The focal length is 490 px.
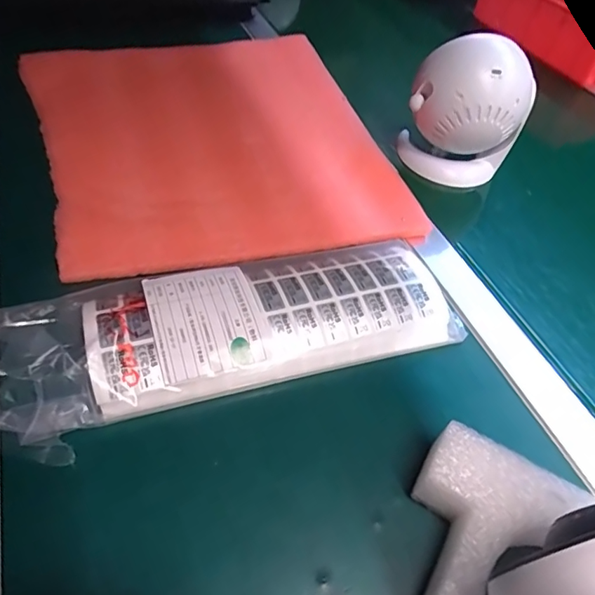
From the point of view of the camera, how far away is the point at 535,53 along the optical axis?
0.760 m

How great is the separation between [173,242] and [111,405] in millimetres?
153

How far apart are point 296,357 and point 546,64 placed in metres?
0.670

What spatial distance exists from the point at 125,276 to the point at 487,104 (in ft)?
1.204

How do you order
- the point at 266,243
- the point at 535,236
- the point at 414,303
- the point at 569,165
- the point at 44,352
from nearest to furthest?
1. the point at 44,352
2. the point at 414,303
3. the point at 266,243
4. the point at 535,236
5. the point at 569,165

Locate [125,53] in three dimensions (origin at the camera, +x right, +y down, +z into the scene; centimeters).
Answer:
(-21.4, -30.3, 61.4)

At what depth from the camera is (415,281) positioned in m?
0.397

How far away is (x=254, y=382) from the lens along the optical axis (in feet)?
1.136

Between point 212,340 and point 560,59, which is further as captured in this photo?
point 560,59

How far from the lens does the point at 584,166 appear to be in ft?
2.291

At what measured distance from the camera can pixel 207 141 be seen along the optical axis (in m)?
0.539

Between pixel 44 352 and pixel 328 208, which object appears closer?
pixel 44 352

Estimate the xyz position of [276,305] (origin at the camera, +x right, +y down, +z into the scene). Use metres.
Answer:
(-0.016, 0.006, 0.365)

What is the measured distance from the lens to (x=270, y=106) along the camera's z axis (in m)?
0.585

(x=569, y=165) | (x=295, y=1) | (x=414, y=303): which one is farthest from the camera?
(x=295, y=1)

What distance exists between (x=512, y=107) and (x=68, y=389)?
0.461 meters

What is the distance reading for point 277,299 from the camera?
0.369m

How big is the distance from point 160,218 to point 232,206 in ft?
0.215

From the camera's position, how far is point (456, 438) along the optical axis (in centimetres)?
29.7

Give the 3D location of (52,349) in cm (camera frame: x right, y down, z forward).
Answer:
(-16.6, 3.5, 33.5)

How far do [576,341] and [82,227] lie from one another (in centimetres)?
42.6

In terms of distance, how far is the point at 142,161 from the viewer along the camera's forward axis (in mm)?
493

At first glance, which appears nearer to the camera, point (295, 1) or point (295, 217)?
point (295, 217)
